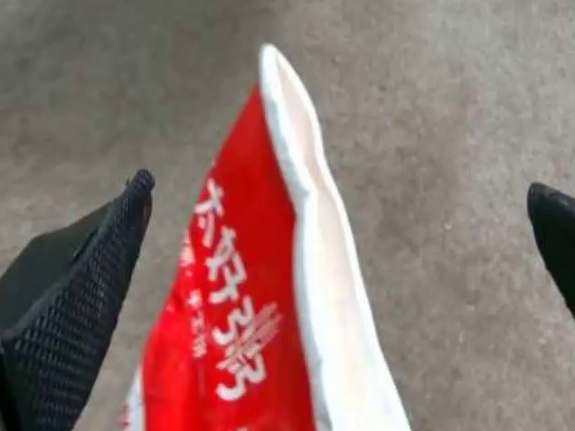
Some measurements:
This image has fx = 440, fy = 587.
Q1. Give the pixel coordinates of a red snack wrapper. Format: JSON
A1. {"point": [237, 331]}

